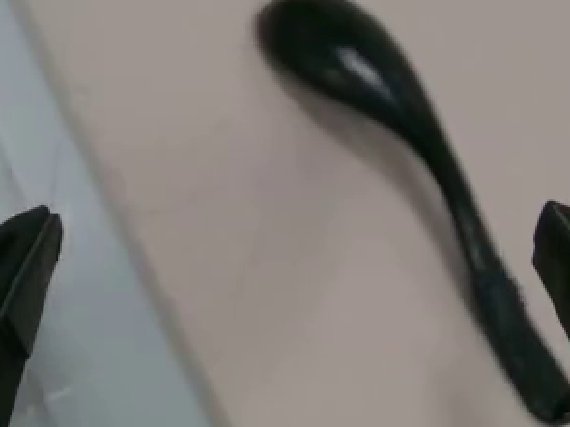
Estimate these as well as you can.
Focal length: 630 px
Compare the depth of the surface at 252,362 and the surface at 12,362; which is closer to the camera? the surface at 12,362
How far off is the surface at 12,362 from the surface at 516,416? 6.2 inches
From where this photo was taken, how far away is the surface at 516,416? 7.8 inches
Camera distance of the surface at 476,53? 10.2 inches
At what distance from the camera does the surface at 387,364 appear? 7.4 inches
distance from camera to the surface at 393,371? 7.4 inches
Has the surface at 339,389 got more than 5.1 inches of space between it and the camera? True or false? true
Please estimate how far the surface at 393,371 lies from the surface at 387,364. 0.1 inches
